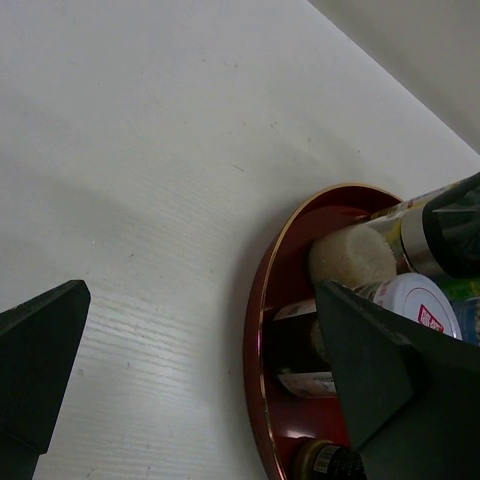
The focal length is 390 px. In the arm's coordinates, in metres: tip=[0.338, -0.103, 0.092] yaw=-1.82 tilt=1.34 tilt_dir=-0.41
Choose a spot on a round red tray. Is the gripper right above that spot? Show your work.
Round red tray: pixel (285, 420)
Where the gripper would land: (120, 325)
Gap right in the image ≈ 0.113 m
Gap up in the image ≈ -0.048 m
Image right, in the arm's axes = (cos(yaw), sin(yaw)) = (cos(-1.82), sin(-1.82)) = (-0.247, -0.969)
Image up, in the arm's axes = (-sin(yaw), cos(yaw)) = (0.969, -0.247)
Move = gap right × image right + gap up × image up = 0.113 × (-0.247, -0.969) + (-0.048) × (0.969, -0.247) = (-0.074, -0.098) m
Target = tip + move = (0.338, -0.103) + (-0.074, -0.098) = (0.264, -0.201) m
Length of the move = √((-0.074)² + (-0.098)²) = 0.123 m
Lined up (within 0.02 m)? 0.123 ≥ 0.02, so no
